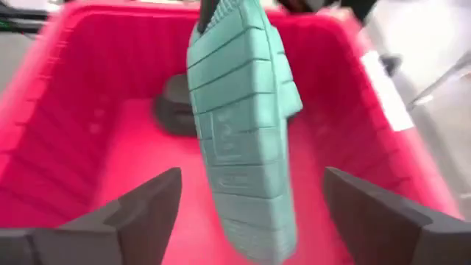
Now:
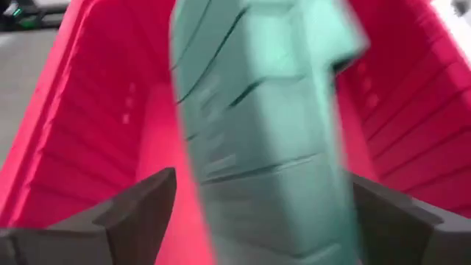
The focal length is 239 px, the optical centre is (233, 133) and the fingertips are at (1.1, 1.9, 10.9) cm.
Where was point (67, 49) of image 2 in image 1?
[46, 58]
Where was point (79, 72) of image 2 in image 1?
[57, 82]
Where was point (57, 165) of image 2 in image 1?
[23, 169]
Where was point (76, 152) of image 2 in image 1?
[43, 158]
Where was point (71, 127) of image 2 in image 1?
[42, 133]
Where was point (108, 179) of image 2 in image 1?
[72, 185]
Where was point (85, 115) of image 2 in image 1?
[56, 123]
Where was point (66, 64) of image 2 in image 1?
[44, 72]
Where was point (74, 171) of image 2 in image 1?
[39, 176]
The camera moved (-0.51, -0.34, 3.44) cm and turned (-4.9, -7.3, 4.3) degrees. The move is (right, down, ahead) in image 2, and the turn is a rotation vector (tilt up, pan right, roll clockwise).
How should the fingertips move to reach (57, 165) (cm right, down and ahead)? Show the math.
Match in image 1: (23, 169)
Lens distortion: small
Without the rotation = (23, 169) rotated by (4.9, 7.3, -4.3) degrees = (76, 159)
Disparity in x = 76 - 57 = 19 px
Pixels from centre = 76 - 233 = -157 px
Depth = (focal length · move right - pixels from centre · move ahead) / disparity = (239 · (-0.51) - (-157) · 3.44) / 19 = (-121.89 - (-540.08)) / 19 = 418.19 / 19 = 22.0 cm
Right of the camera ≈ -16.4 cm
Down from the camera ≈ 2.9 cm
From the fingertips = (right, down, depth) - fingertips = (-16.4, 2.9, 22.0) - (1.1, 1.9, 10.9) = (-17.5, 1.0, 11.1) cm
Would the fingertips close on that exact spot? no
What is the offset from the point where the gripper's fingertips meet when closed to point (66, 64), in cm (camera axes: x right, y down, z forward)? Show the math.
Match in image 1: (44, 72)
Lens distortion: small
Without the rotation = (44, 72) rotated by (4.9, 7.3, -4.3) degrees = (81, 69)
Disparity in x = 81 - 66 = 15 px
Pixels from centre = 81 - 233 = -152 px
Depth = (focal length · move right - pixels from centre · move ahead) / disparity = (239 · (-0.51) - (-152) · 3.44) / 15 = (-121.89 - (-522.88)) / 15 = 400.99 / 15 = 26.7 cm
Right of the camera ≈ -18.8 cm
Down from the camera ≈ -7.8 cm
From the fingertips = (right, down, depth) - fingertips = (-18.8, -7.8, 26.7) - (1.1, 1.9, 10.9) = (-19.9, -9.7, 15.8) cm
Would the fingertips close on that exact spot? no
